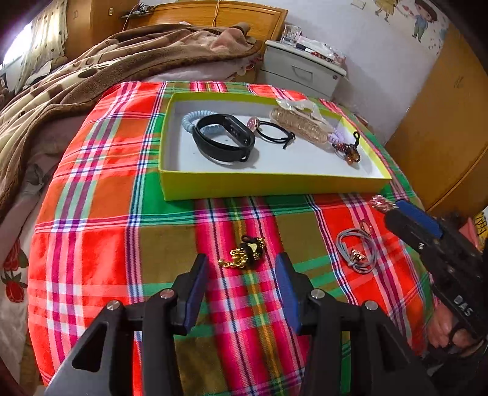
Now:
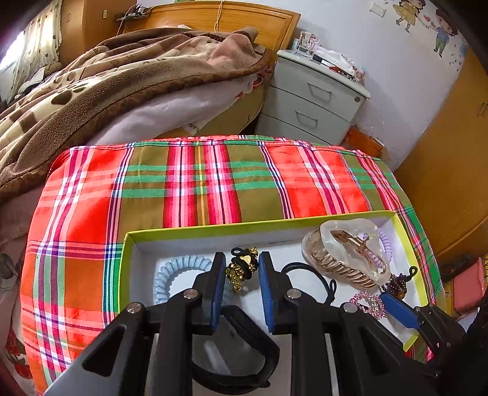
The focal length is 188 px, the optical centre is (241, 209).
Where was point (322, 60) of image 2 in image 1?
[306, 48]
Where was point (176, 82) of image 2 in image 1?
[187, 59]
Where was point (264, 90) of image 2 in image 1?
[255, 73]
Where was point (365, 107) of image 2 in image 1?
[347, 87]
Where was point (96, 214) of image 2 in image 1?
[146, 102]
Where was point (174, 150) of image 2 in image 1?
[193, 84]
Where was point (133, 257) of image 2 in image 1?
[174, 104]
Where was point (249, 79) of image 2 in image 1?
[243, 63]
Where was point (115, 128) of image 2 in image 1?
hidden
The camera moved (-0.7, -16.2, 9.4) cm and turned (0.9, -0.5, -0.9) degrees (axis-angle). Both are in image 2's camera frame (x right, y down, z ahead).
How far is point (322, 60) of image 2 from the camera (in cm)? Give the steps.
In image 1: (306, 48)
Lens distortion: too large to triangulate
Depth by eye ≈ 60.0 cm
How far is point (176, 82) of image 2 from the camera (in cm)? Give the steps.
In image 1: (187, 59)
Lens distortion: too large to triangulate
Depth by eye ≈ 31.6 cm
